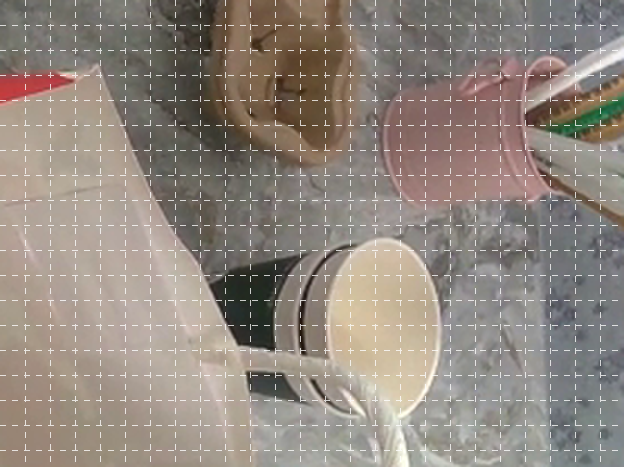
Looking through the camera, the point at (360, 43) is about 63.3 centimeters away.
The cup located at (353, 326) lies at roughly 48.6 centimeters from the camera.
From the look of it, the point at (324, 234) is 59.1 centimeters from the camera.
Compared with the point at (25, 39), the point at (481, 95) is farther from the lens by 15.4 centimeters.
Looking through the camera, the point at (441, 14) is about 71.4 centimeters away.
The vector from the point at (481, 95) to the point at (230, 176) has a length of 18.1 centimeters.
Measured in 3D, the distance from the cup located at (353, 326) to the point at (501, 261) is 30.1 centimeters.
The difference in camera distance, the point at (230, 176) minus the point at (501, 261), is -22.0 centimeters.
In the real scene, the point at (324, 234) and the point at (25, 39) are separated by 23.8 centimeters, point to point.
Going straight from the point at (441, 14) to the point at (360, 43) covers 11.4 centimeters.
